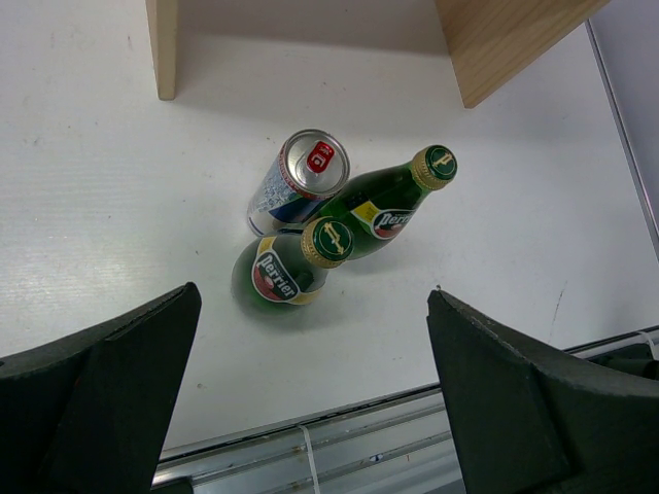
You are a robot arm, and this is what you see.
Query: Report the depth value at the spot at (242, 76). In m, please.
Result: 0.431 m
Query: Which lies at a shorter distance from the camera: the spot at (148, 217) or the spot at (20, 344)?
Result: the spot at (20, 344)
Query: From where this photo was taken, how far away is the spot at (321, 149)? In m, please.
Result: 0.292 m
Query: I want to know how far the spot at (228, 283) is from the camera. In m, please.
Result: 0.379 m
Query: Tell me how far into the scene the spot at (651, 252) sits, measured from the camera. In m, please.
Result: 0.622 m
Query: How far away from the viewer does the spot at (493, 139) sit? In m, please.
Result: 0.549 m
